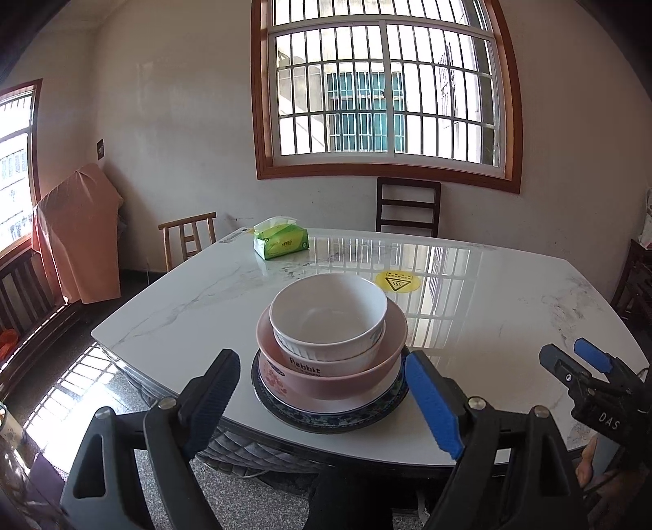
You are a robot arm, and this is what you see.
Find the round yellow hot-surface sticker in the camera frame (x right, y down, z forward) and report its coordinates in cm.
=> (14.3, -0.3, 50.6)
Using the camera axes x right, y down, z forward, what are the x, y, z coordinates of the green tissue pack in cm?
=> (-11.4, -11.6, 62.3)
